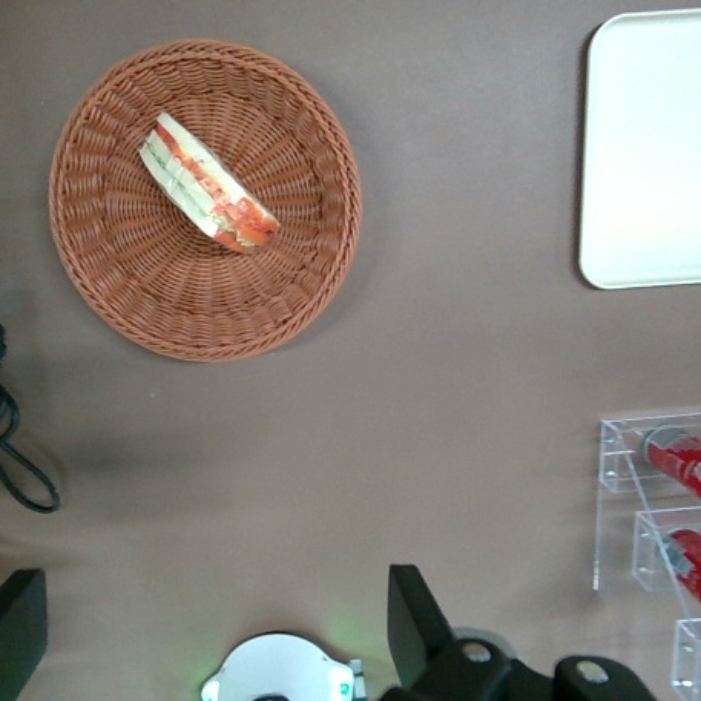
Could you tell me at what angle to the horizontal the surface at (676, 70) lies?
about 0°
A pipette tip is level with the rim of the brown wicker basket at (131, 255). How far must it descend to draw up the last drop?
about 4.8 centimeters
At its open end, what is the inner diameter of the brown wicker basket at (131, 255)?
about 27.2 centimeters
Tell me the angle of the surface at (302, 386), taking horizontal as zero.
about 0°
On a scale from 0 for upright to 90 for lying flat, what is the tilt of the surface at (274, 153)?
about 83°
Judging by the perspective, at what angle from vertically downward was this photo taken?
about 14°
